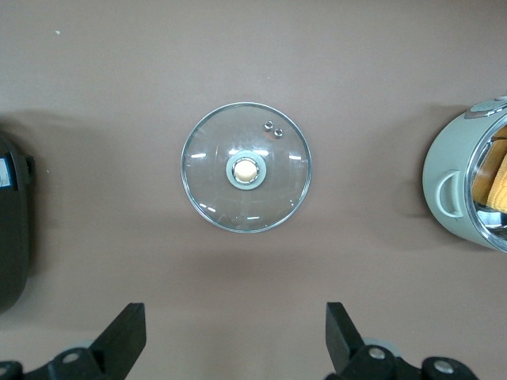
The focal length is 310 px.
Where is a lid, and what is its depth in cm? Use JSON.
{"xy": [247, 161], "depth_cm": 51.2}
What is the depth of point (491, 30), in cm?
53.6
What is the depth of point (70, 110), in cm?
55.0
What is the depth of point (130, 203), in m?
0.576
